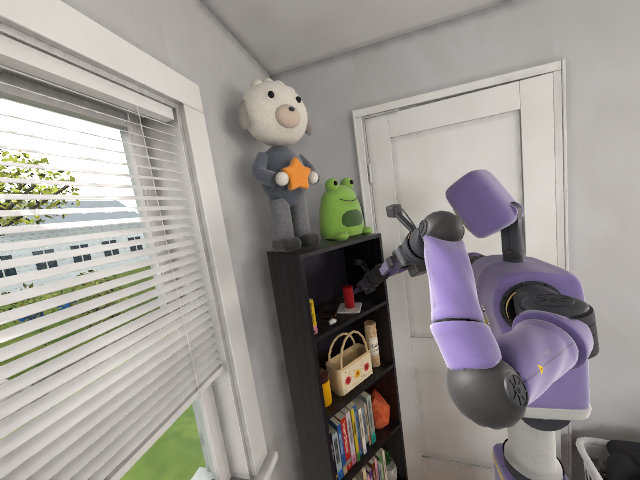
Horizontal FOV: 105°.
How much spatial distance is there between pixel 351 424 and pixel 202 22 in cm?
151.9

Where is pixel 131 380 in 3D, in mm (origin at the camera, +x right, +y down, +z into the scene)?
(-366, 273, 478)

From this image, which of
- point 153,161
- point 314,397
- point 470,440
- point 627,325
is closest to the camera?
point 153,161

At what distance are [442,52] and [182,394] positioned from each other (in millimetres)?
1509

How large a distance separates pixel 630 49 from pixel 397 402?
64.99 inches

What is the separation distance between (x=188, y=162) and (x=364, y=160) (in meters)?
0.784

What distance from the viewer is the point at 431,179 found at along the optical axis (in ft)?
3.686

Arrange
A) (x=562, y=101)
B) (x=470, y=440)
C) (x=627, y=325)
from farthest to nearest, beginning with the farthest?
(x=470, y=440) > (x=627, y=325) > (x=562, y=101)

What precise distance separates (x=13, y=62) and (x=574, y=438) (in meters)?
2.166

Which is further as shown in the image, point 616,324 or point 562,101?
point 616,324

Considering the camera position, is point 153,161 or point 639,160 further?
point 639,160

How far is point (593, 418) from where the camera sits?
3.647 ft

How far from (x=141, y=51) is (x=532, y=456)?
1.286 metres

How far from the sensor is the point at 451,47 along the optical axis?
3.386 feet

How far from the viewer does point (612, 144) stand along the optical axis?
3.119 ft

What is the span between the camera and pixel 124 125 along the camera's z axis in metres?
0.619

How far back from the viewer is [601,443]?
3.442ft

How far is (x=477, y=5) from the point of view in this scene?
0.962m

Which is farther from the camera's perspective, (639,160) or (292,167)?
(639,160)

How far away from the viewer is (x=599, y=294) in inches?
40.74

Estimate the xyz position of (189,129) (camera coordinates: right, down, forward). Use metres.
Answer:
(-0.345, -0.292, 0.651)

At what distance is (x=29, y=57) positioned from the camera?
1.232ft

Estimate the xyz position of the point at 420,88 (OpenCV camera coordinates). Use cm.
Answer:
(44.2, -66.6, 108.3)
